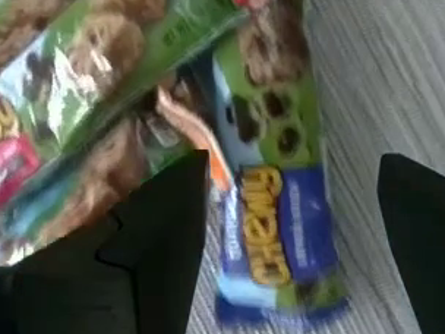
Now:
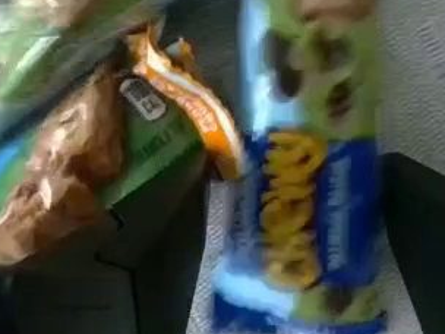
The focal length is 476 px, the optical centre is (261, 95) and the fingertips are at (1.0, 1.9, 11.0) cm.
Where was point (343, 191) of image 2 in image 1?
[299, 208]
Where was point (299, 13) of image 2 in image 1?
[252, 80]
